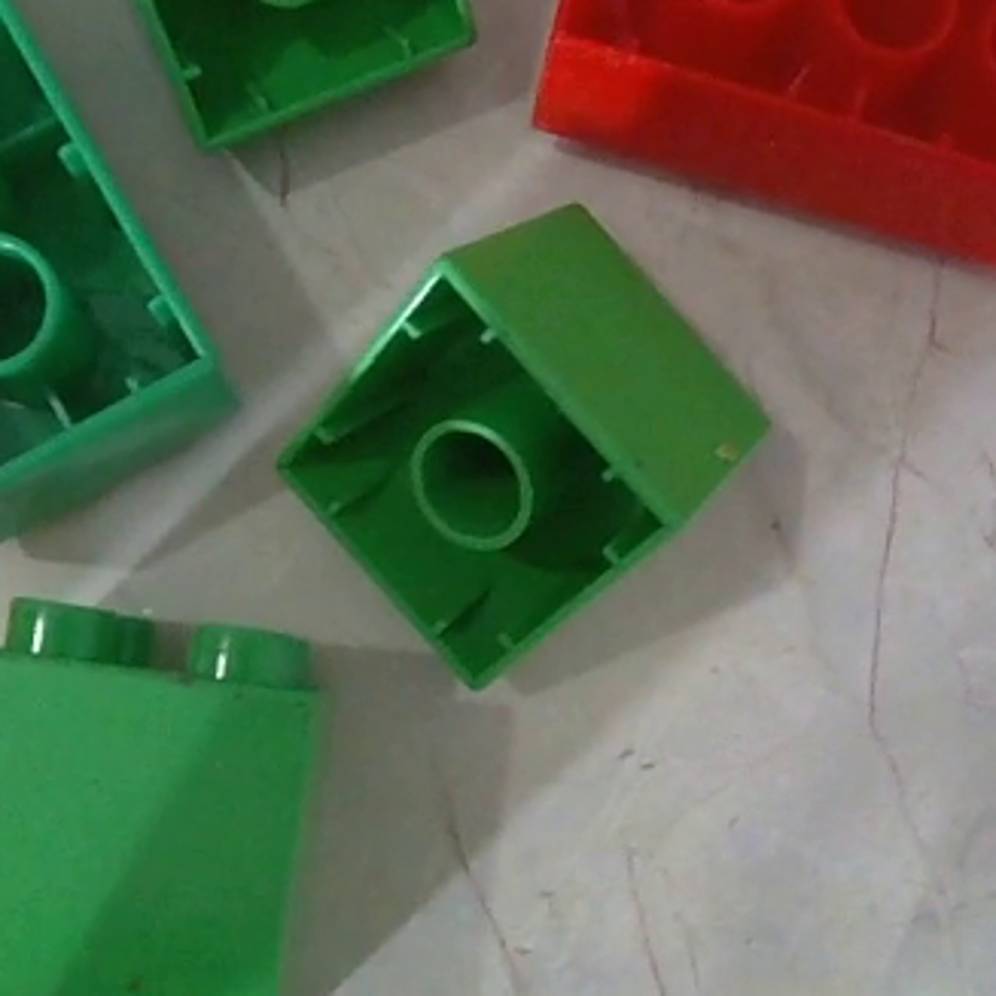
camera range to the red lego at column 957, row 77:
4.7in.
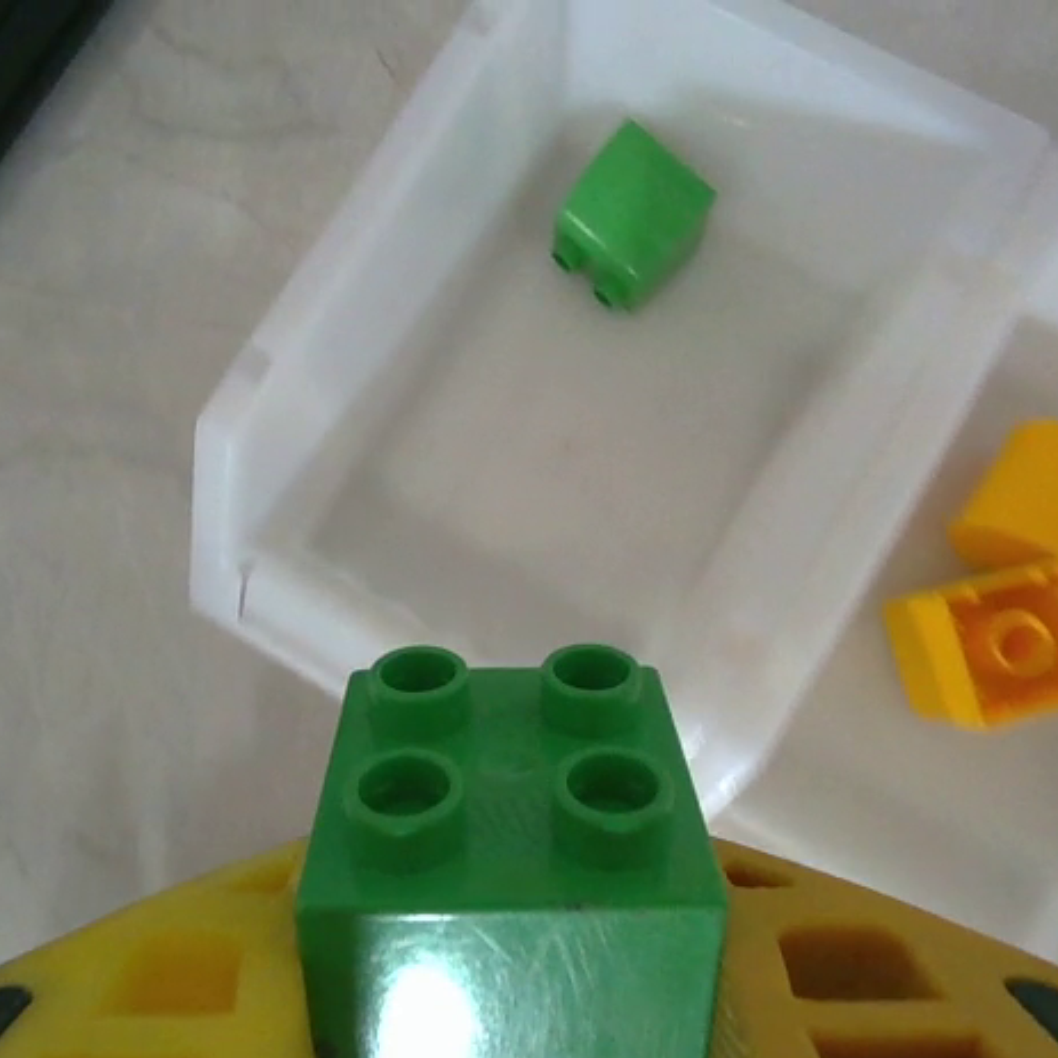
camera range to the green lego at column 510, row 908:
2.3in.
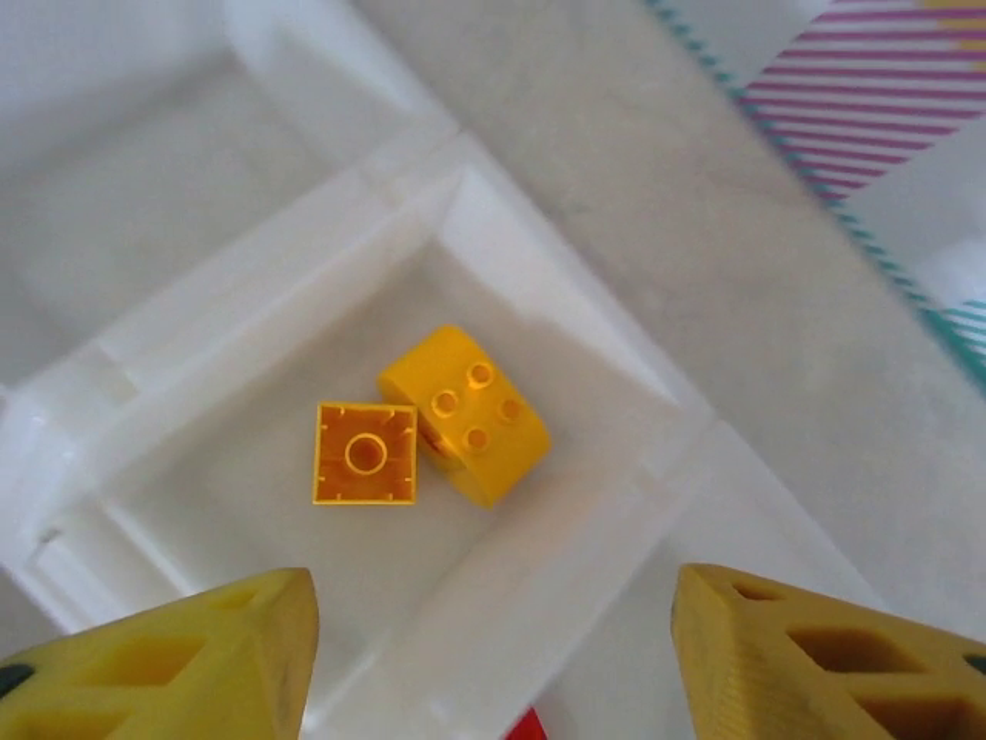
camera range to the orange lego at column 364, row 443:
7.7in.
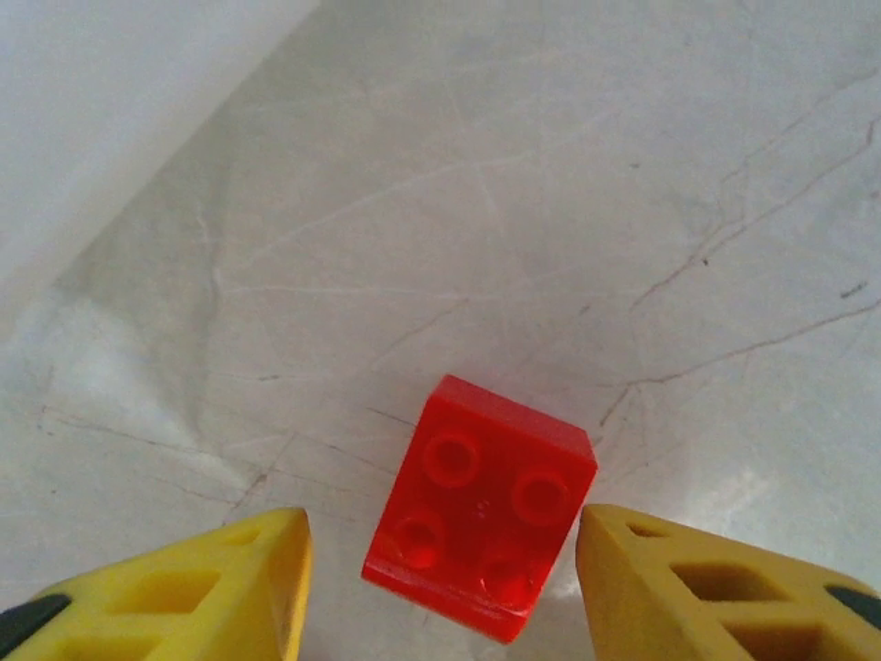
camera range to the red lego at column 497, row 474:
3.6in.
